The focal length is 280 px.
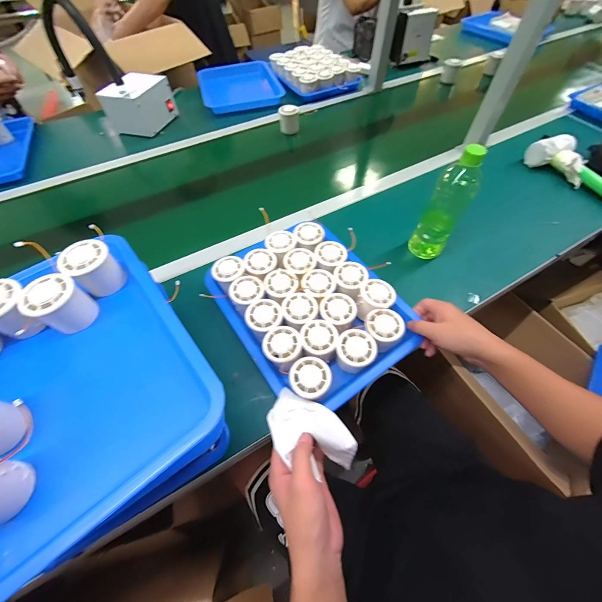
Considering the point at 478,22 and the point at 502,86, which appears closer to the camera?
the point at 502,86

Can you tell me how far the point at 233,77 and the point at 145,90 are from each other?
357 millimetres

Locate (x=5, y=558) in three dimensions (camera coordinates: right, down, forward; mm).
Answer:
(-262, 228, 250)

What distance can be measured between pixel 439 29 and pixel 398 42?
3.337 ft

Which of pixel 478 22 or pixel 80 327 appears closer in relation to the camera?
pixel 80 327

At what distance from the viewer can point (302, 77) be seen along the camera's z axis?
928 mm

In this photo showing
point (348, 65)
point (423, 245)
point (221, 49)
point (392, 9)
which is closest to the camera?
point (423, 245)

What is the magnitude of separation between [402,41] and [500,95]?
1.874 ft

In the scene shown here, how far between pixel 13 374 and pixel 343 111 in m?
1.101

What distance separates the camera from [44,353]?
0.355 m

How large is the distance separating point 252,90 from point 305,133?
0.829 ft

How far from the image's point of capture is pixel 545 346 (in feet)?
2.818

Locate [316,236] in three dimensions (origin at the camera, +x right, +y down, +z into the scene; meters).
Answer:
(0.029, -0.123, 0.532)

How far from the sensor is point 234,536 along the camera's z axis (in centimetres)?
74.7

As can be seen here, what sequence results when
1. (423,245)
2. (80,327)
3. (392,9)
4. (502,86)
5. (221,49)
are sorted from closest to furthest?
1. (80,327)
2. (423,245)
3. (502,86)
4. (392,9)
5. (221,49)

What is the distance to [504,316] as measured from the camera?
35.64 inches

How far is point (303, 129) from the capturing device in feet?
2.860

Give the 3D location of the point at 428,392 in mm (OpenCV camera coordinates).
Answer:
(383, 273, 845)

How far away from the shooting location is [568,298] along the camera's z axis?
1.007 m

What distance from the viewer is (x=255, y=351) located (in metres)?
0.440

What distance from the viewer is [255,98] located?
91.9 centimetres

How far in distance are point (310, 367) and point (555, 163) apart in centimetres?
83.0
